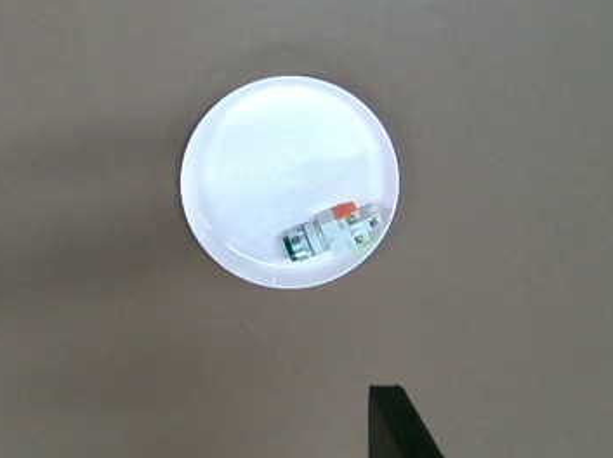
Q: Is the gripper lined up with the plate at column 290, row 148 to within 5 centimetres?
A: No
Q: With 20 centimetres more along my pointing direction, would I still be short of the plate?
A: Yes
